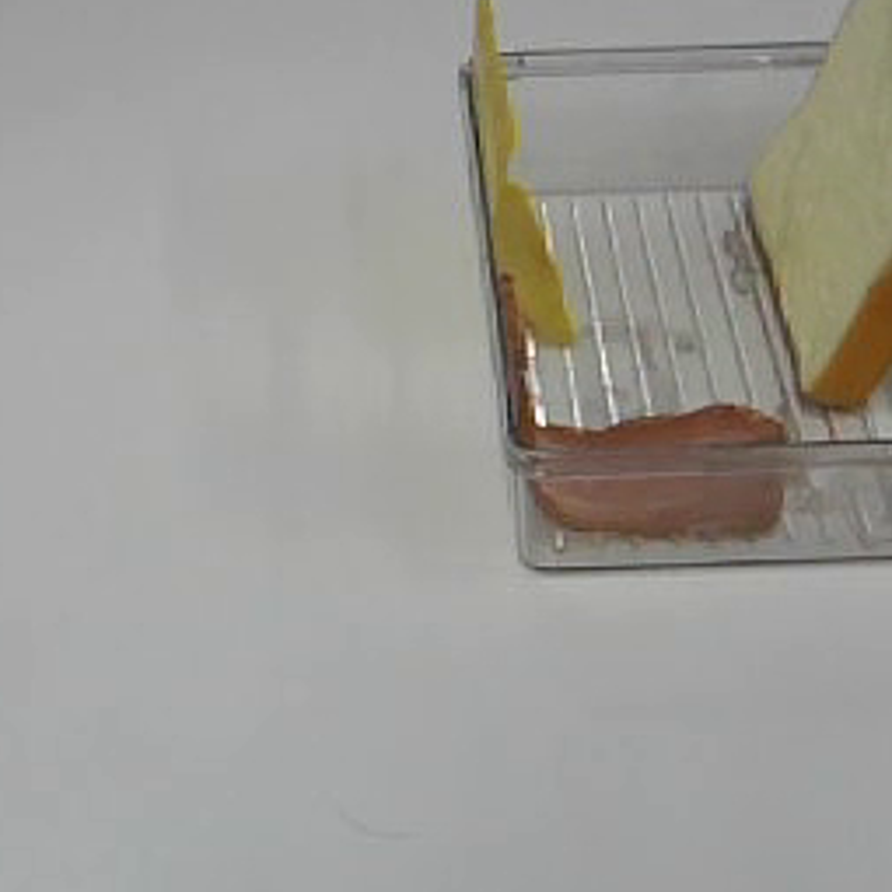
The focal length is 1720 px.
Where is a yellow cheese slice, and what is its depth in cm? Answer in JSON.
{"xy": [515, 225], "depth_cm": 52.1}
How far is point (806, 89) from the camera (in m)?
0.570
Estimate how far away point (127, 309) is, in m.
0.545
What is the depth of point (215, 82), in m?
0.629
